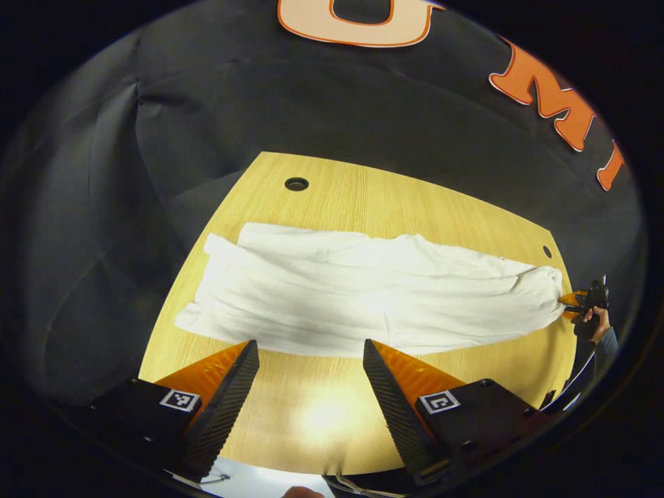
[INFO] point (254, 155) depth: 60.1 centimetres.
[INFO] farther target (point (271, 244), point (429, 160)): Point (429, 160).
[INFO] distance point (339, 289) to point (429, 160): 46.5 centimetres.
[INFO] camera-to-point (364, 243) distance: 45.0 centimetres.
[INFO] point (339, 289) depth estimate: 38.6 centimetres.
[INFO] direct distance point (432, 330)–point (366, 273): 17.8 centimetres.
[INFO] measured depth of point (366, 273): 41.2 centimetres.
